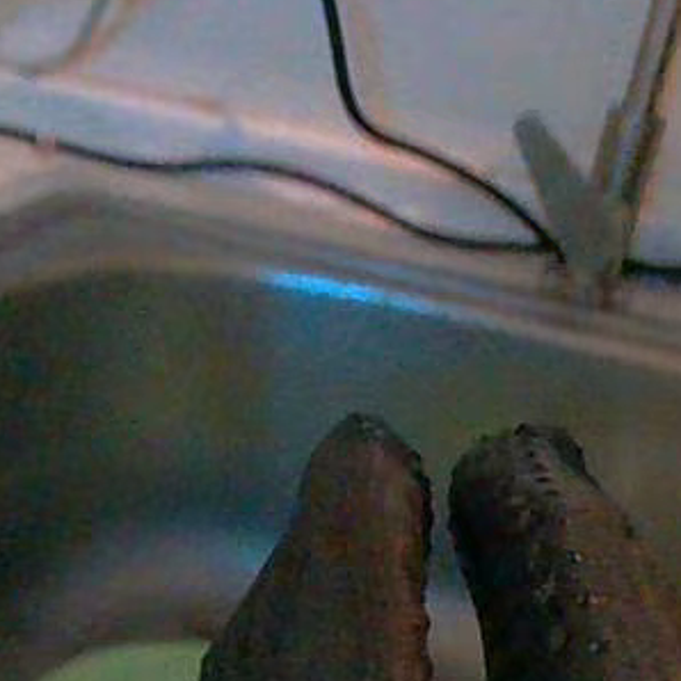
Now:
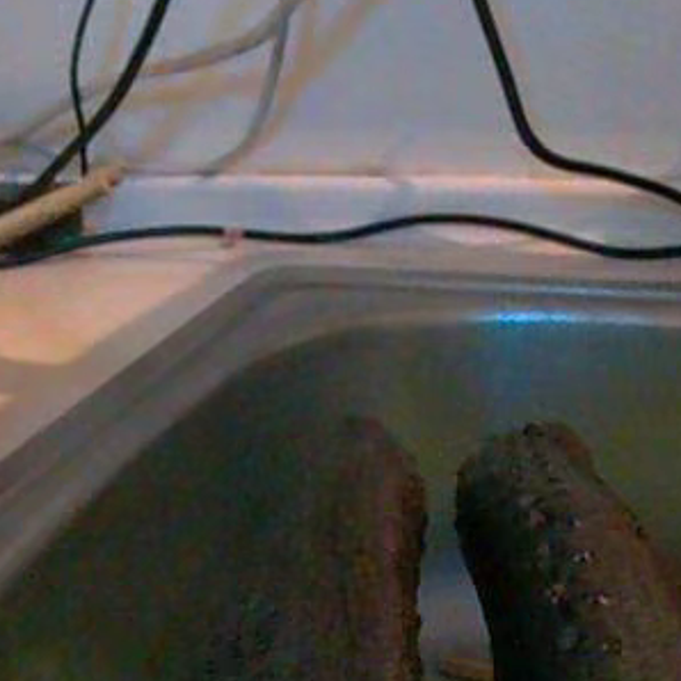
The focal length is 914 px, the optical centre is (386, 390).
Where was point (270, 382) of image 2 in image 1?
[40, 309]
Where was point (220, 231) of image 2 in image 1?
[33, 138]
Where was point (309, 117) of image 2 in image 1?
[145, 36]
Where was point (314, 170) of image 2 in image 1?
[144, 92]
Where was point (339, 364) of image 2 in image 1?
[122, 301]
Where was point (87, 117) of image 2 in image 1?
out of view
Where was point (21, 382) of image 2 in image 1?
out of view
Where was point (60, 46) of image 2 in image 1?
out of view
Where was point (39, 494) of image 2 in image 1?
out of view
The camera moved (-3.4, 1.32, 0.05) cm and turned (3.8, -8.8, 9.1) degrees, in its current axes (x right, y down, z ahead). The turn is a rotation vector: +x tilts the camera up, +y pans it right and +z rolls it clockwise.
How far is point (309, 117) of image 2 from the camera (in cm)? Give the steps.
Same point in image 1: (145, 36)
Lens distortion: small
Without the rotation = (145, 36) rotated by (-3.8, 8.8, -9.1) degrees = (248, 143)
Shift in x = 248 - 309 = -61 px
Pixels from centre = 248 - 386 = -138 px
Depth = (focal length * move right - pixels from centre * move ahead) / shift = (914 * (-3.4) - (-138) * 0.05) / (-61) = (-3107.6 - (-6.9)) / (-61) = -3100.7 / (-61) = 50.8 cm
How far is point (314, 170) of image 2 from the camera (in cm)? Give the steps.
Same point in image 1: (144, 92)
Lens distortion: small
Without the rotation = (144, 92) rotated by (-3.8, 8.8, -9.1) degrees = (255, 195)
Shift in x = 255 - 314 = -59 px
Pixels from centre = 255 - 386 = -131 px
Depth = (focal length * move right - pixels from centre * move ahead) / shift = (914 * (-3.4) - (-131) * 0.05) / (-59) = (-3107.6 - (-6.55)) / (-59) = -3101.05 / (-59) = 52.6 cm
